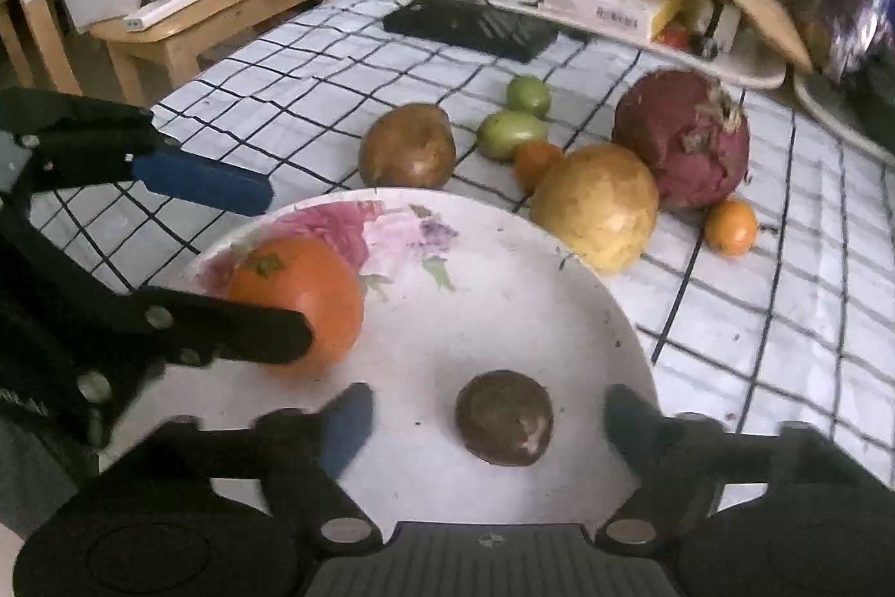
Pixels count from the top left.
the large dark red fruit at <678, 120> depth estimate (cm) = 20
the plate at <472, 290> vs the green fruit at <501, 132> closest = plate
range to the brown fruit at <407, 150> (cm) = 22
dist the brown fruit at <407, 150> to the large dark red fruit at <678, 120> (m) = 0.13
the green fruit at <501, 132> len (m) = 0.04
